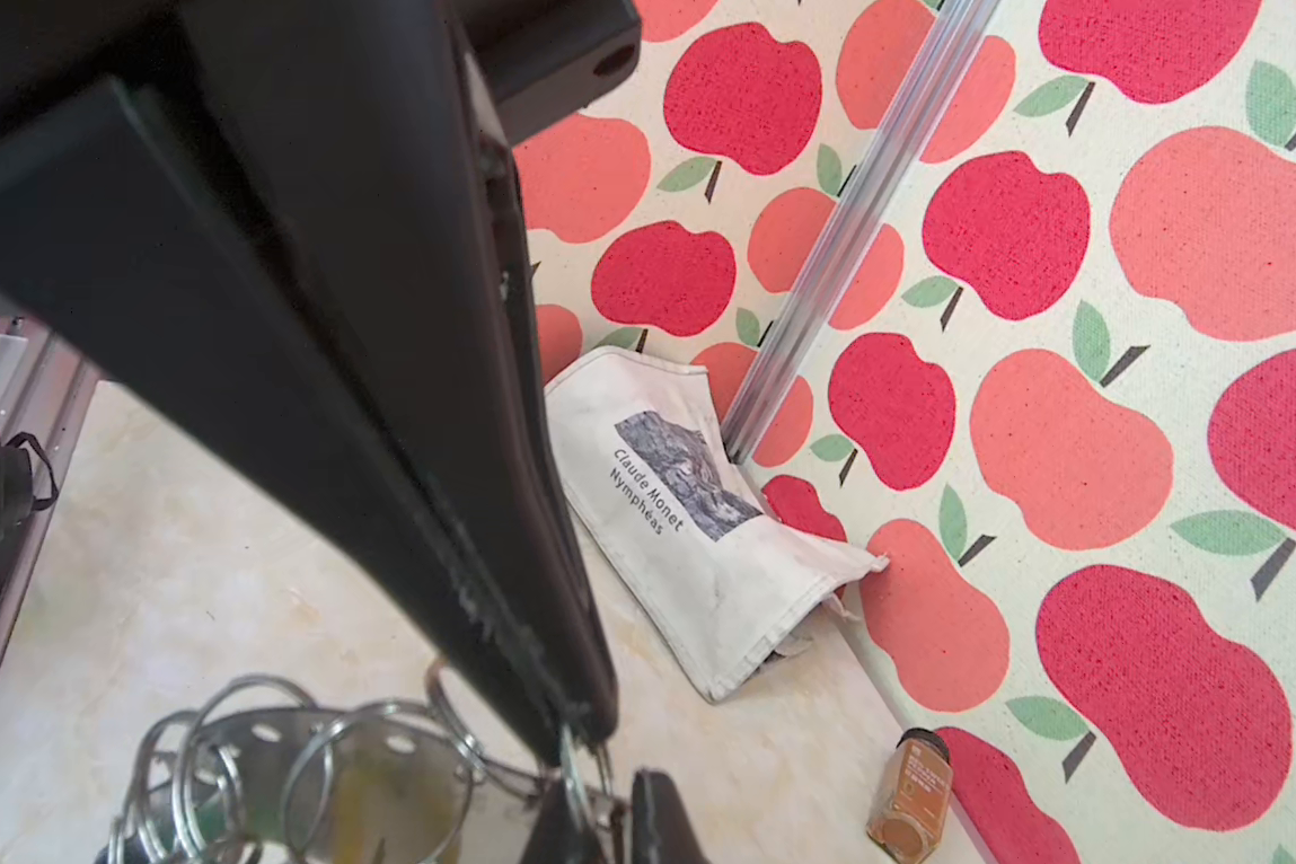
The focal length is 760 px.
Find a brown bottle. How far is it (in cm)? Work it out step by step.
Location: (916, 774)
Edges: (895, 861), (931, 732)
Span in the image = √((931 - 895)² + (861 - 732)²) = 134 px
Actual span ≈ 10.5 cm
Depth = focal length · actual span / span in the image = 760 · 10.5 / 134 = 59.6 cm
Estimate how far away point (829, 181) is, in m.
0.884
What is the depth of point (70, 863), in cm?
38.9
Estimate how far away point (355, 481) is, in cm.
7.3
